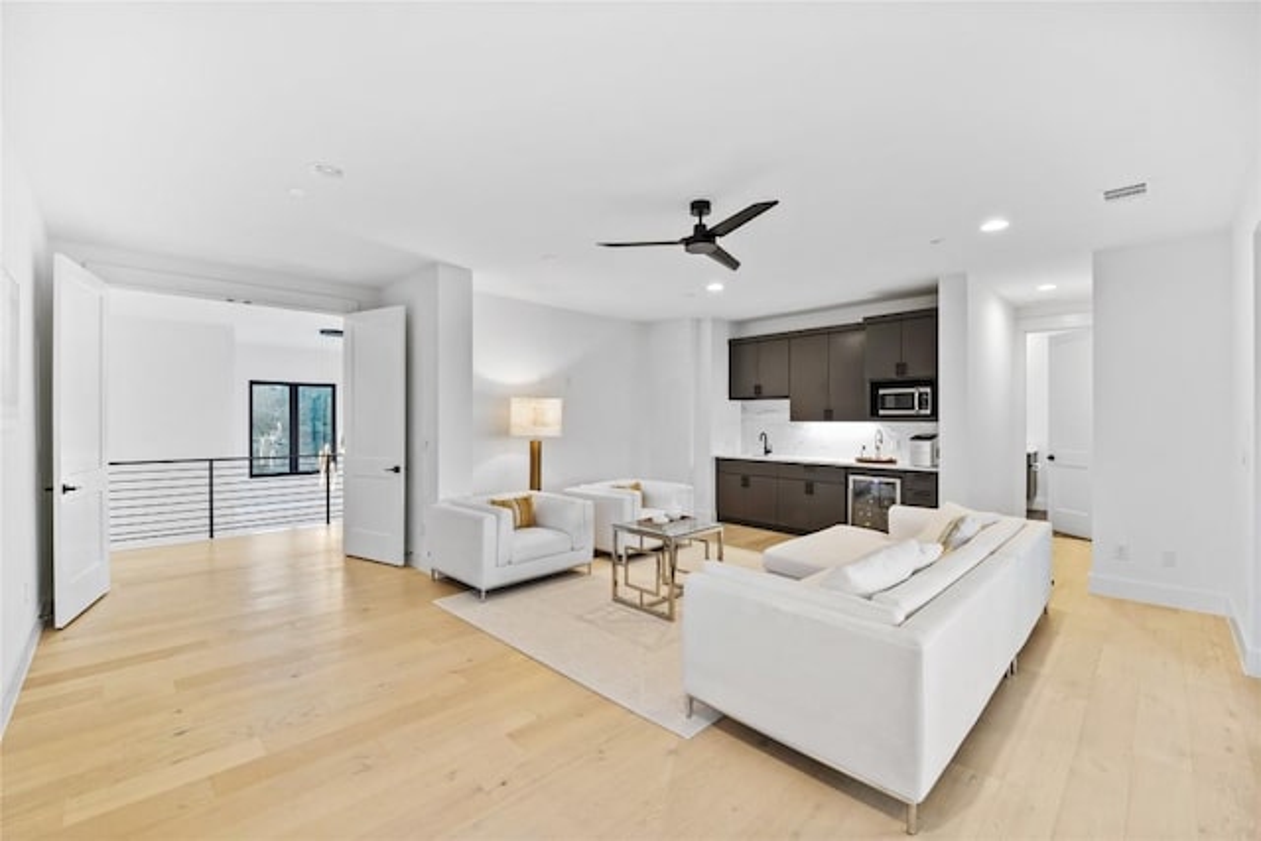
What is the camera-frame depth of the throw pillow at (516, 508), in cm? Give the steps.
Edges: (490, 504), (534, 504)
Actual size across the view: about 37.5 cm
Size in pixels = 534 - 490 = 44 px
Focal length: about 570 px
Depth = focal length * actual size / size in pixels = 570 * 37.5 / 44 = 485.8 cm
